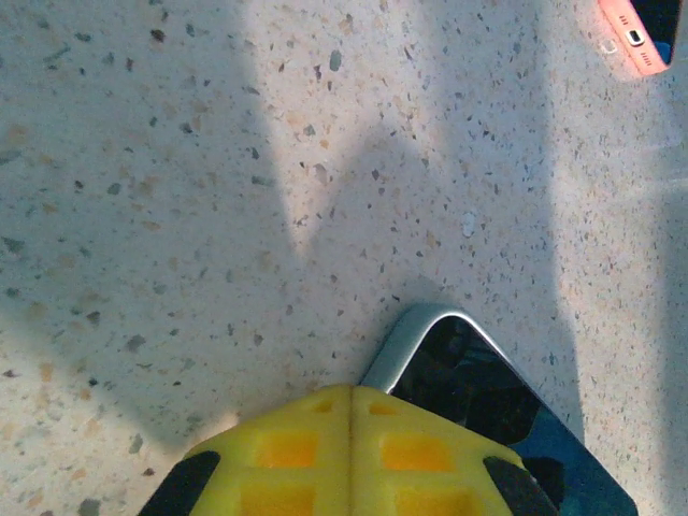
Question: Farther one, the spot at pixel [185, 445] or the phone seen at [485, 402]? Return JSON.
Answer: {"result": "phone seen at [485, 402]"}

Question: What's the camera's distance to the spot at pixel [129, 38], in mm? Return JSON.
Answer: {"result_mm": 75}

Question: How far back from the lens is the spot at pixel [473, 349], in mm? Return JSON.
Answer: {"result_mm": 115}

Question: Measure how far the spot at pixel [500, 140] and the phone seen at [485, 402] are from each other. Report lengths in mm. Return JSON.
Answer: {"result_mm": 86}

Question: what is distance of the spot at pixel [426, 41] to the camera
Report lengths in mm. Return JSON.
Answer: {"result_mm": 122}

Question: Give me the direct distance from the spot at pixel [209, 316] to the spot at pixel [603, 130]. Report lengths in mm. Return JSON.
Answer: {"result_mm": 197}

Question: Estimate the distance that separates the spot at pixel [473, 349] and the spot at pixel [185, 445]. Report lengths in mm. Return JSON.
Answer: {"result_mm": 76}

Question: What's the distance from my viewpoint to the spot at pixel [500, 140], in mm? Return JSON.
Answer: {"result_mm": 143}

